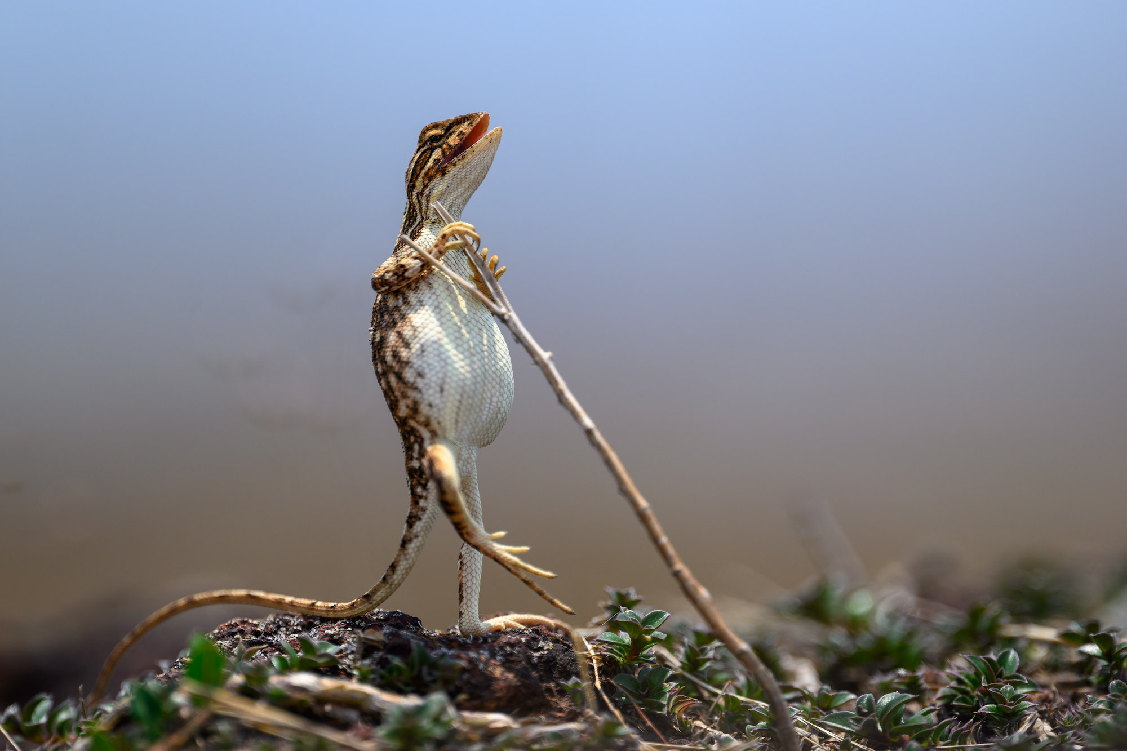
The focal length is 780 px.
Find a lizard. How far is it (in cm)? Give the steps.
Location: (424, 391)
Endpoints: (374, 608), (487, 116)
Span in pixels = √((487 - 374)² + (608 - 116)²) = 505 px
Physical span ≈ 9.0 cm
Depth = focal length × physical span / span in pixels = 780 × 9.0 / 505 = 13.9 cm
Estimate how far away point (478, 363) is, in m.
0.14
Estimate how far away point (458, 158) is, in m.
0.16
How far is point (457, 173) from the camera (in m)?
0.16
